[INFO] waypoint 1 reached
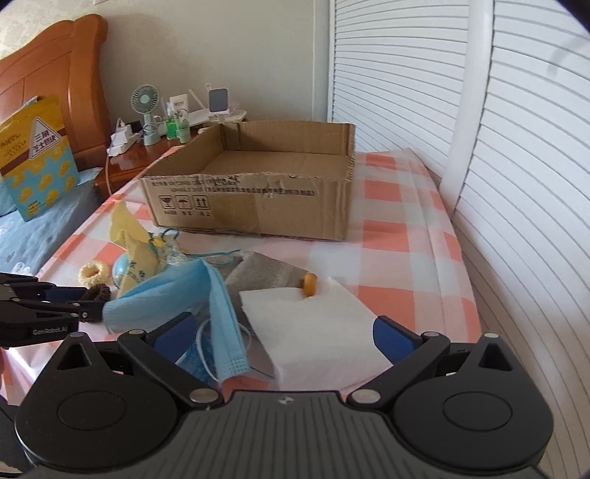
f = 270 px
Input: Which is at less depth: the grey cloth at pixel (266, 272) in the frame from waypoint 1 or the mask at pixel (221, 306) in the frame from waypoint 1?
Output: The mask.
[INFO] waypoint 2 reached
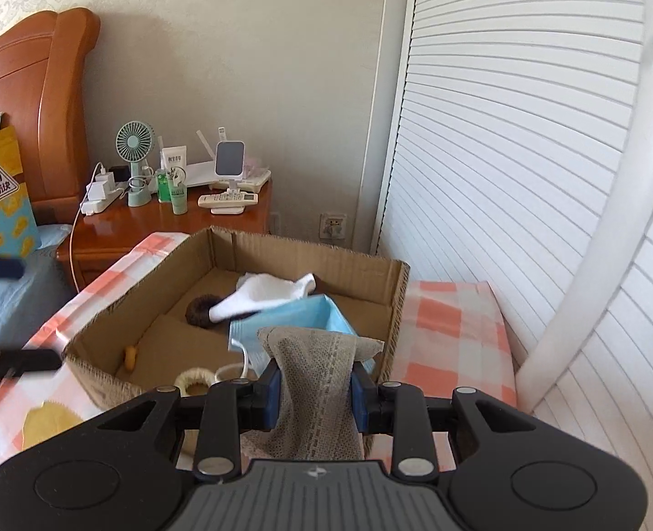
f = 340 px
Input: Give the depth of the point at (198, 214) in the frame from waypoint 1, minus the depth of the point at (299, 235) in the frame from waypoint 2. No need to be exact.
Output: -802 mm.
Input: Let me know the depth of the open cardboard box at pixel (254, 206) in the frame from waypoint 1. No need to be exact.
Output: 290 mm.
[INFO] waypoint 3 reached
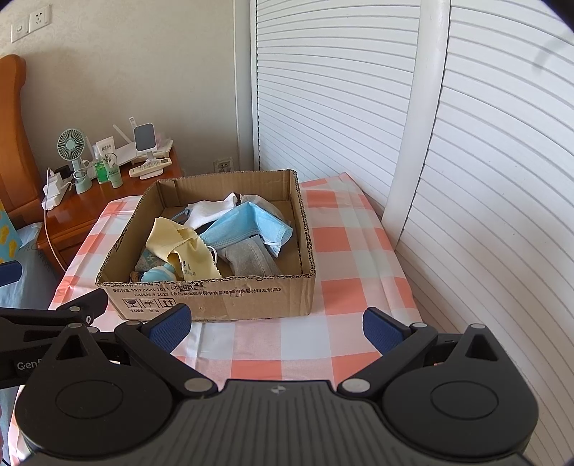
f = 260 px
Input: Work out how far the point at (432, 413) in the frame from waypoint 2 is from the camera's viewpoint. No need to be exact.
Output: 85 mm.
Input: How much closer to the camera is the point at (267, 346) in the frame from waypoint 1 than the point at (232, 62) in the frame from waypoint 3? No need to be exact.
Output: 652 mm.
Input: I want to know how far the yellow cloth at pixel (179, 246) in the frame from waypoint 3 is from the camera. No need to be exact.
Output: 330 mm.
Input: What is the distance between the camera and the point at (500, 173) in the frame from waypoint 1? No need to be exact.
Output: 275 mm.
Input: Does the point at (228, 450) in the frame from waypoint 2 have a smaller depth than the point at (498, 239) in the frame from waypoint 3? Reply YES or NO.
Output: YES.
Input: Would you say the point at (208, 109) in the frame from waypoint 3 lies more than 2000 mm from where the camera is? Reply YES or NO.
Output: NO.
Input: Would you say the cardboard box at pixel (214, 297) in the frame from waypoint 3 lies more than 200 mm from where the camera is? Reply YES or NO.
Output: YES.
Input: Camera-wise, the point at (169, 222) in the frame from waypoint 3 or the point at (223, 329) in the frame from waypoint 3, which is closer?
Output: The point at (223, 329) in the frame from waypoint 3.
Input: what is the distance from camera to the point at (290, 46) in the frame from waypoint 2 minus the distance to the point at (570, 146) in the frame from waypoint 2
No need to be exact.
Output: 485 mm.
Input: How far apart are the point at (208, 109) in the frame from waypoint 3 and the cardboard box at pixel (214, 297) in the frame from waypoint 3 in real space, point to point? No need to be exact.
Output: 896 mm.
